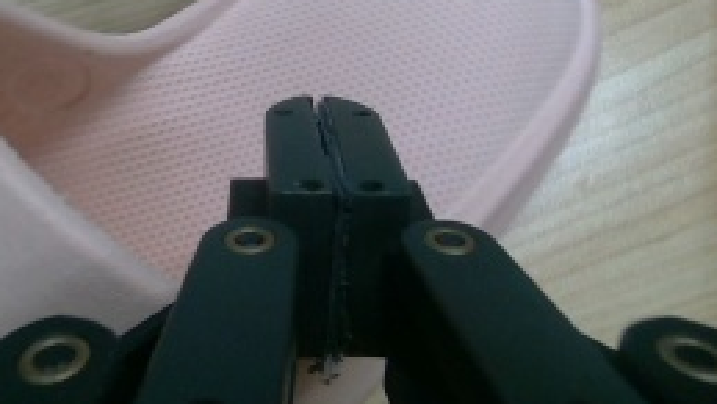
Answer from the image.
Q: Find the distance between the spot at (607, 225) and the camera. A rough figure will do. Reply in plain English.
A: The camera sees the spot at (607, 225) at a depth of 17 centimeters.
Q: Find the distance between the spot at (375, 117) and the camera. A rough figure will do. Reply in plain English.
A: The camera sees the spot at (375, 117) at a depth of 10 centimeters.
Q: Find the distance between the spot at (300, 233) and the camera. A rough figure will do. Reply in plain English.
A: The camera sees the spot at (300, 233) at a depth of 8 centimeters.
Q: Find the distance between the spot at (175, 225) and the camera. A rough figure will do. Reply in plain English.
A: The camera sees the spot at (175, 225) at a depth of 12 centimeters.
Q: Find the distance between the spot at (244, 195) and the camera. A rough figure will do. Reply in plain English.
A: The camera sees the spot at (244, 195) at a depth of 9 centimeters.
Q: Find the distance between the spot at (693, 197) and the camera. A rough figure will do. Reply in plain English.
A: The camera sees the spot at (693, 197) at a depth of 17 centimeters.
